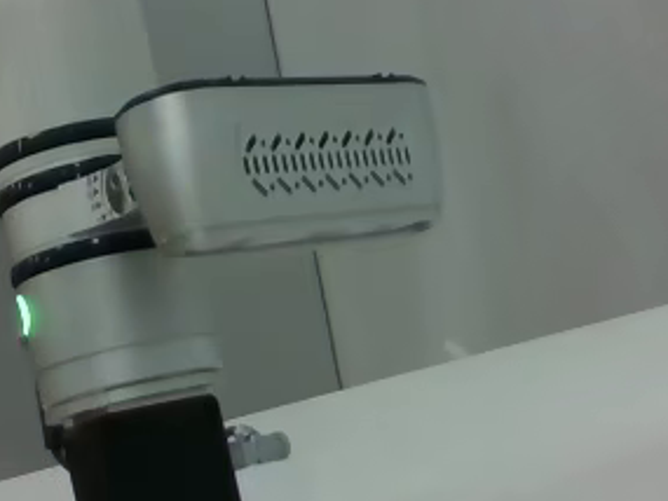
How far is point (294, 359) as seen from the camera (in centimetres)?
206.8

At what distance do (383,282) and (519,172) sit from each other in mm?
467

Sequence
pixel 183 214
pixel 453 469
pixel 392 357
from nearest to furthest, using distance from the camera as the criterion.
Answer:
1. pixel 183 214
2. pixel 453 469
3. pixel 392 357

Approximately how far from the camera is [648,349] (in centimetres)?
78.5

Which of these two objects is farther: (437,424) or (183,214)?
(437,424)

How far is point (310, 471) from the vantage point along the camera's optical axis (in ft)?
2.295

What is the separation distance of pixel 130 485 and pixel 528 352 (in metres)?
0.461

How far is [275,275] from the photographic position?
2027 mm

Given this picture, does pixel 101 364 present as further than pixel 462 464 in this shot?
No

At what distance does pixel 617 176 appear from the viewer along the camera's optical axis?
1184 mm

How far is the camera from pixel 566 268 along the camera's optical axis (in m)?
1.308

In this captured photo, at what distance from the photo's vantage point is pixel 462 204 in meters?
1.487

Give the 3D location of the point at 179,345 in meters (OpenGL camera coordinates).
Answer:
(-0.042, -0.026, -0.382)

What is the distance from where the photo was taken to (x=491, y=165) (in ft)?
4.596

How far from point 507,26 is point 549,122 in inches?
3.96

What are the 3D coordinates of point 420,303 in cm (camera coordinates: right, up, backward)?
(10.3, -6.3, -168.6)

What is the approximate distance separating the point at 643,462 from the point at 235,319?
1397mm

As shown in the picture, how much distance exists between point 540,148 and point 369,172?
933 mm

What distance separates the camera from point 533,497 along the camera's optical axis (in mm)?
640

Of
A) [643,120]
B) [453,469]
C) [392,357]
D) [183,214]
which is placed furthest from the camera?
[392,357]

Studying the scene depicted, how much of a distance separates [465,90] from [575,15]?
23.9cm

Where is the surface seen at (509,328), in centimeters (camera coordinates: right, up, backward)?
(18.0, -8.1, -146.0)

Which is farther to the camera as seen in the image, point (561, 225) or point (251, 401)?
point (251, 401)
